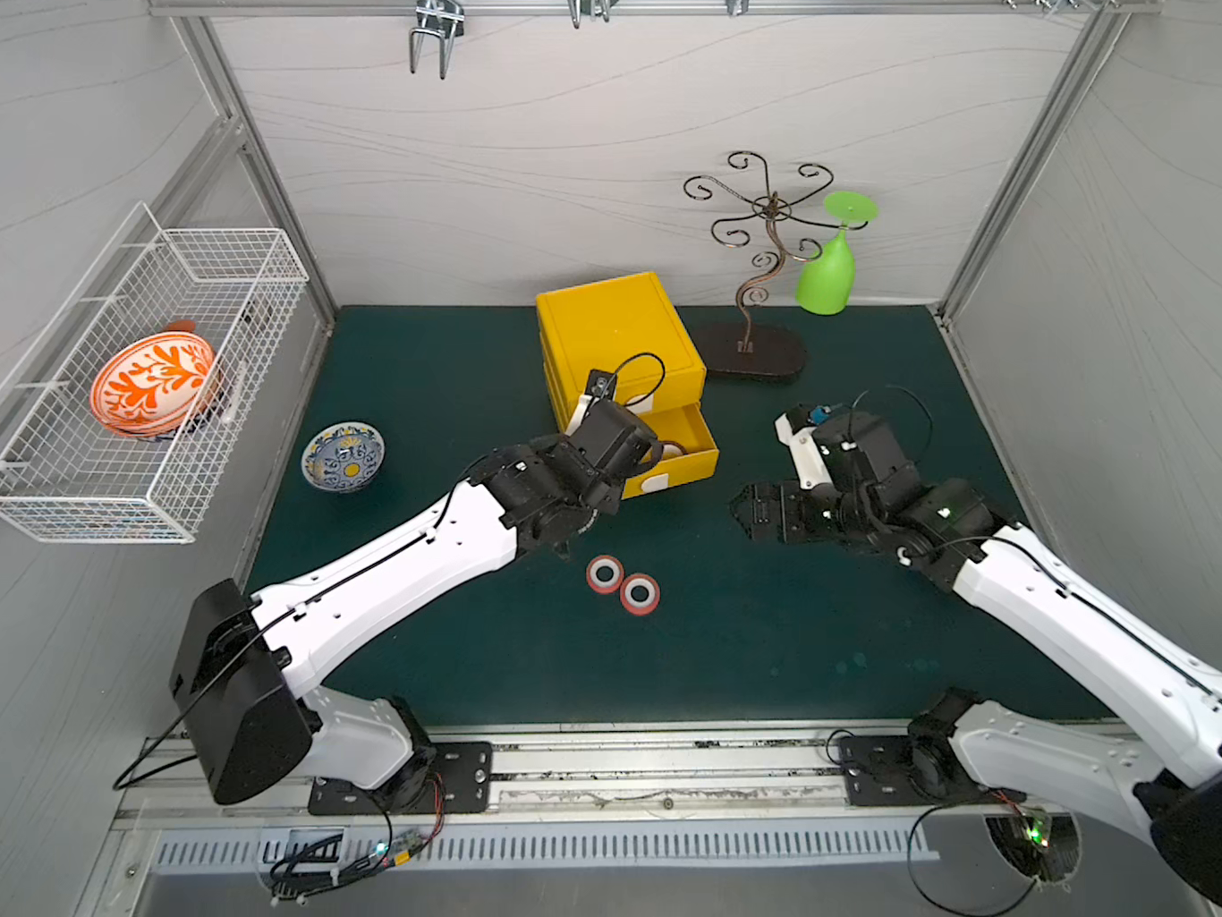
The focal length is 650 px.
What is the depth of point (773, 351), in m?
1.16
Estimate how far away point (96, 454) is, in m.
0.67
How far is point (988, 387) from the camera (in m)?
1.17
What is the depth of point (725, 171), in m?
0.98
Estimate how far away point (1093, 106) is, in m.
0.92
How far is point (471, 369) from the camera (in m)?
1.18
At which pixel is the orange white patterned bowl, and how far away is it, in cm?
(153, 385), 68.4 cm
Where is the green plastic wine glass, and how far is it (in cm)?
(826, 272), 96.6 cm
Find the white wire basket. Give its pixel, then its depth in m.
(130, 411), 0.658 m
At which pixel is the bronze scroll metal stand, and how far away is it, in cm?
(742, 347), 115.4 cm
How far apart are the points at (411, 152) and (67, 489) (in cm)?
63.4
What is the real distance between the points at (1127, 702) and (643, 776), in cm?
51.6
